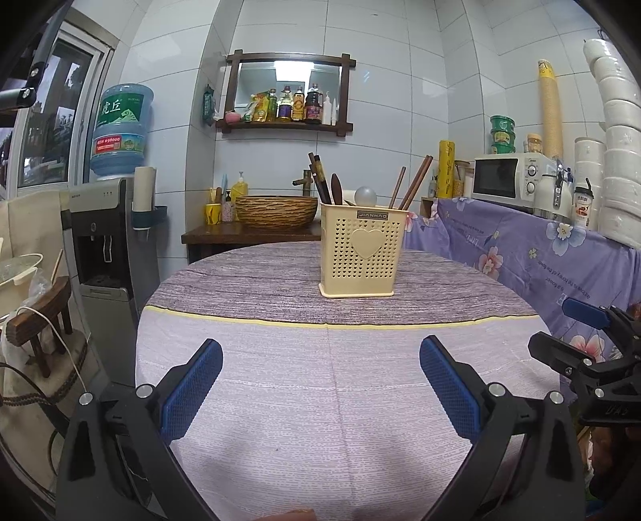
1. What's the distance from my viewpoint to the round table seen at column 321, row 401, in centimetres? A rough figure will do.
20 cm
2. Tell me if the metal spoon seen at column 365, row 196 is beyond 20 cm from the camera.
yep
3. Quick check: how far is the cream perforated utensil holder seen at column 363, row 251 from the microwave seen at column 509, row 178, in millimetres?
956 mm
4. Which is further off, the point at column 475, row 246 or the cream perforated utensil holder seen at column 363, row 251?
the point at column 475, row 246
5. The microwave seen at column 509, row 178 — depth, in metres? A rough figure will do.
0.81 m
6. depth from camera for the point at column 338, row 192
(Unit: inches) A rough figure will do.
14 in
